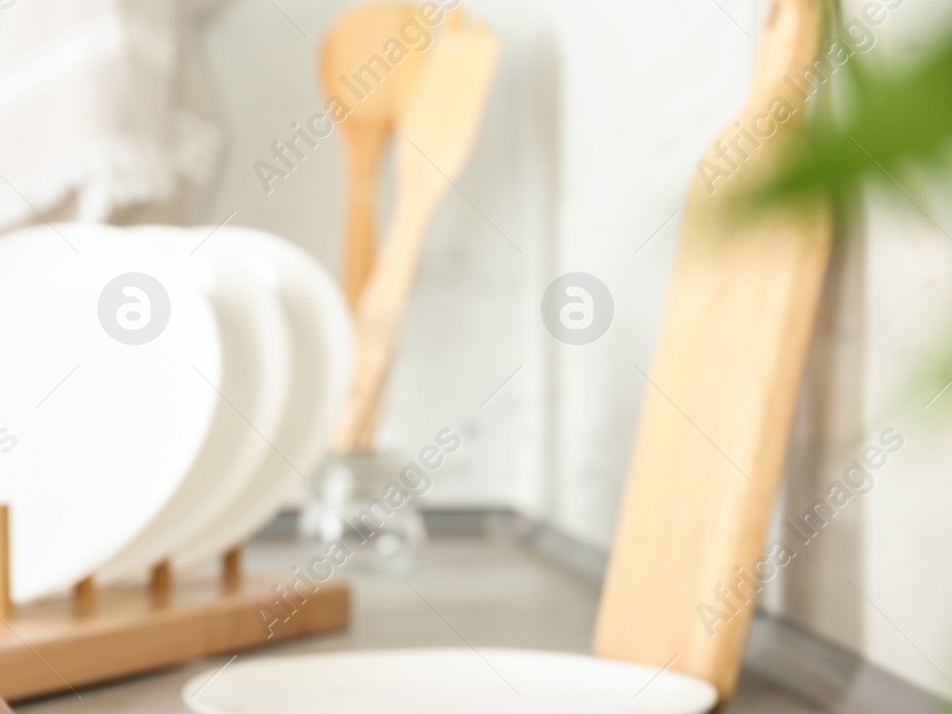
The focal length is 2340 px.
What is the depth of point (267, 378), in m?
1.32
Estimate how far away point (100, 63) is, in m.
1.67
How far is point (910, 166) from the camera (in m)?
0.47
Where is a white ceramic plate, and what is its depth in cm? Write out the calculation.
Location: (451, 712)
Edge pixels: (185, 702), (712, 706)
Size in pixels = √((712 - 185)² + (706 - 702)²) = 527 px
Actual size ≈ 24.9 cm
Depth = focal length × actual size / size in pixels = 2340 × 24.9 / 527 = 110.6 cm
